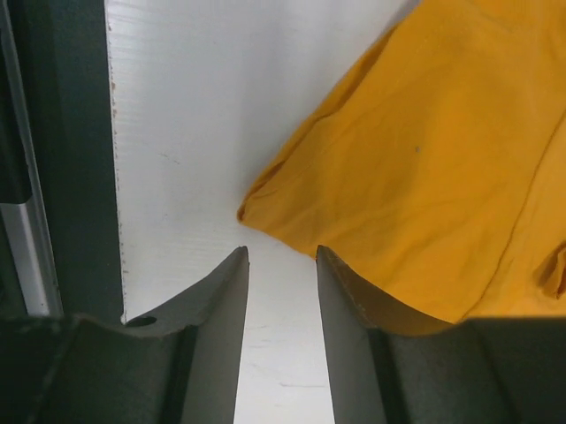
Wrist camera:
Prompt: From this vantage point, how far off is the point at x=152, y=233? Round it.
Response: Roughly 17 cm

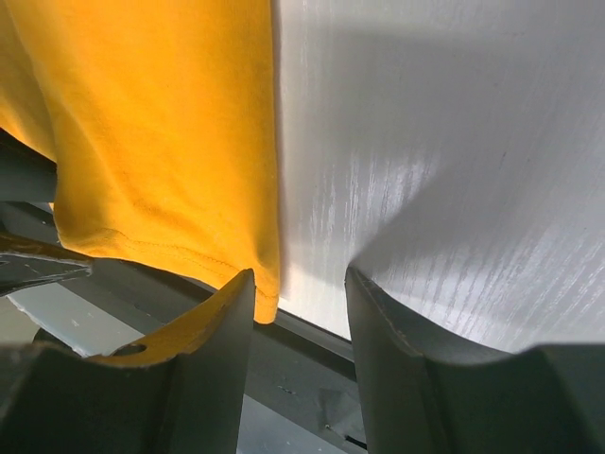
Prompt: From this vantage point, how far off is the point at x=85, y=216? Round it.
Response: Roughly 18 cm

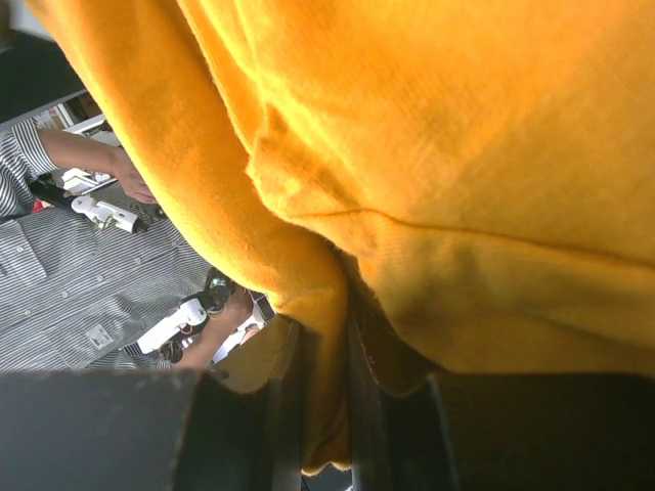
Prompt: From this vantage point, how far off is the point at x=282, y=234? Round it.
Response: Roughly 11 cm

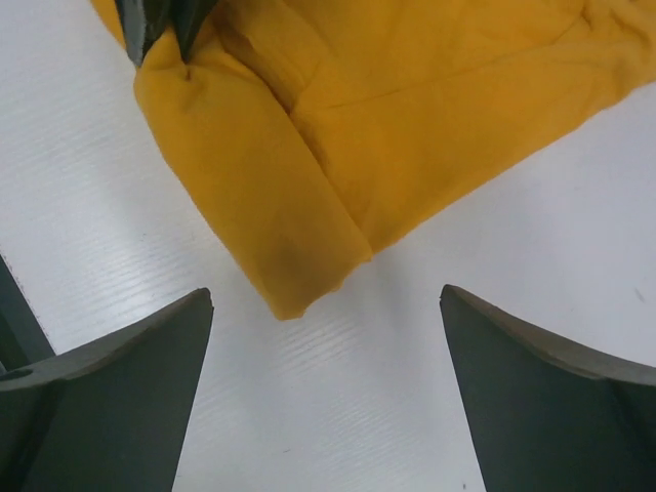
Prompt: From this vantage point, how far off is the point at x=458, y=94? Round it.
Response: Roughly 24 cm

